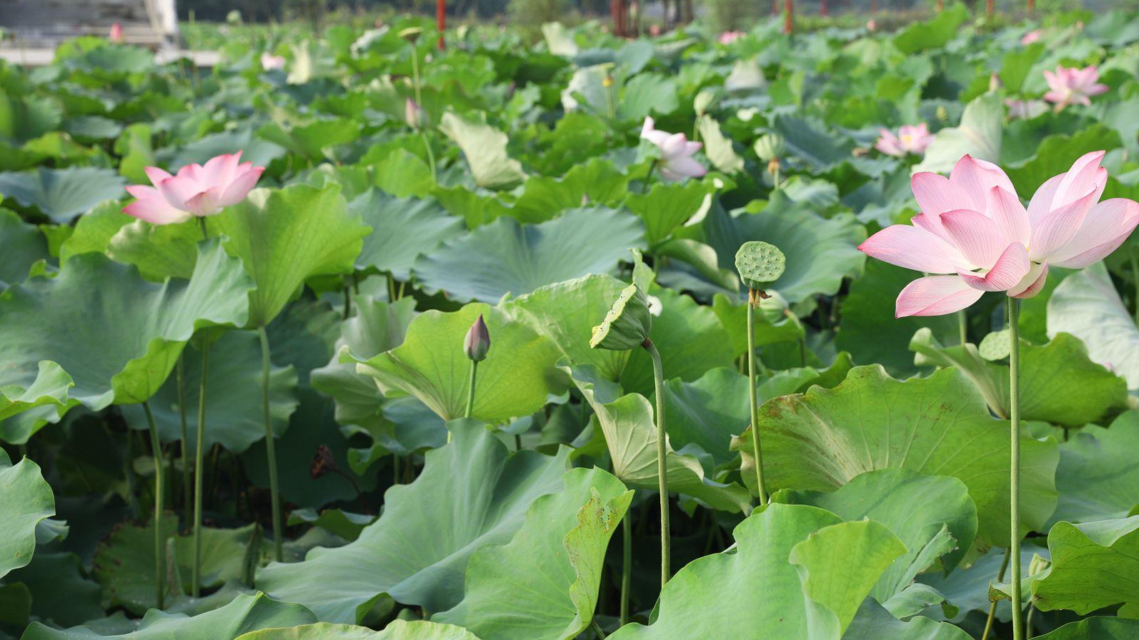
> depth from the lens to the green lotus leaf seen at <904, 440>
153.6 centimetres
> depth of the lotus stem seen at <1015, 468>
124.3 centimetres
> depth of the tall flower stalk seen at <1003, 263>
122.6 centimetres
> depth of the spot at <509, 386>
173.6 centimetres
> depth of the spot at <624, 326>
139.5 centimetres
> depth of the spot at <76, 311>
194.1 centimetres
